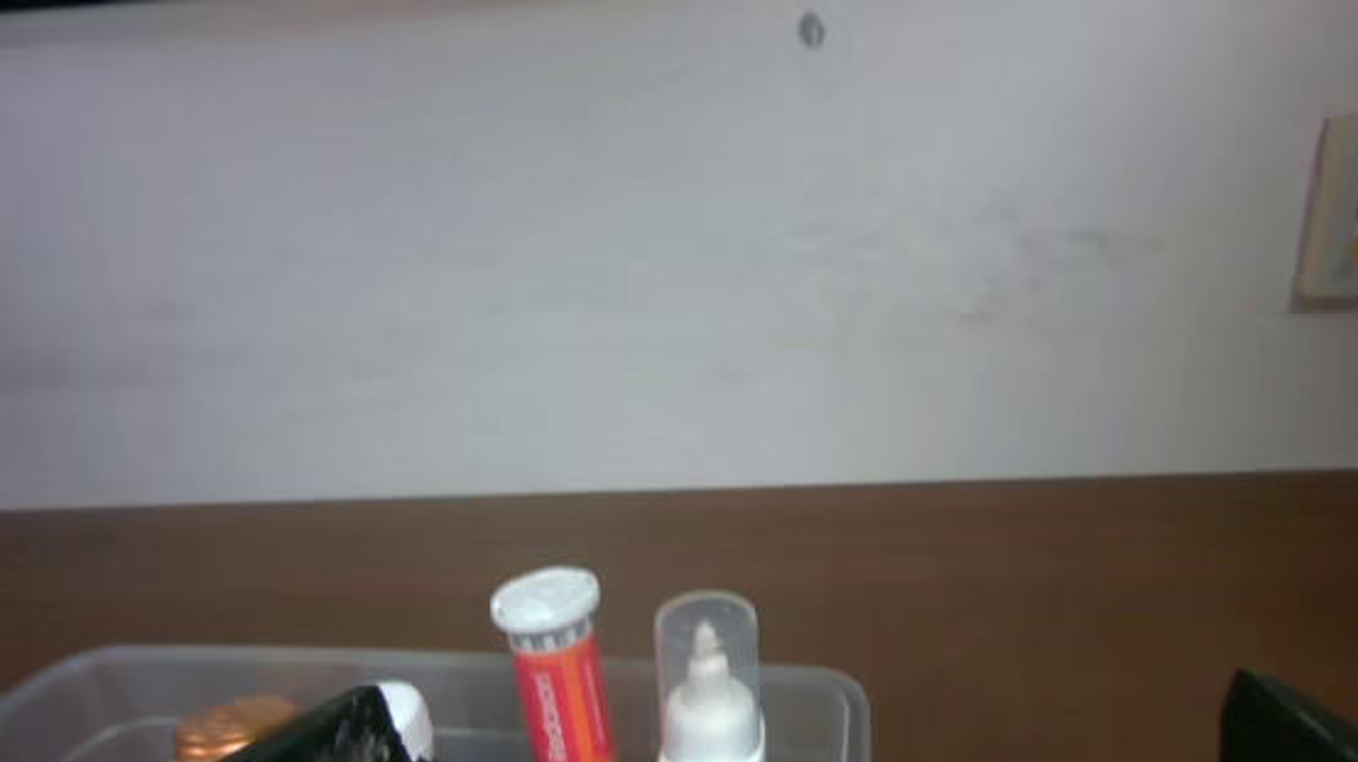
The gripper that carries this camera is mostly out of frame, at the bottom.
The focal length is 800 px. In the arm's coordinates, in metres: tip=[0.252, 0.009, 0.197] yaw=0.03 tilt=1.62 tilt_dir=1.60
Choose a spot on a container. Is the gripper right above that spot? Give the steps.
Container: at (89, 719)
Going straight down, the gripper lands: below the picture
Gap right in the picture ~ -0.283 m
Gap up in the picture ~ 0.172 m
Picture right, in the arm's axes = (cos(yaw), sin(yaw)) = (cos(0.03), sin(0.03)) = (1.000, 0.030)
Picture up, in the arm's axes = (-sin(yaw), cos(yaw)) = (-0.030, 1.000)
Move = gap right * picture right + gap up * picture up = -0.283 * (1.000, 0.030) + 0.172 * (-0.030, 1.000) = (-0.288, 0.164) m
Goal = tip + move = (0.252, 0.009) + (-0.288, 0.164) = (-0.036, 0.173) m
Length of the move = sqrt((-0.288)**2 + 0.164**2) = 0.331 m
Lined up (within 0.02 m)? 0.331 >= 0.02, so no
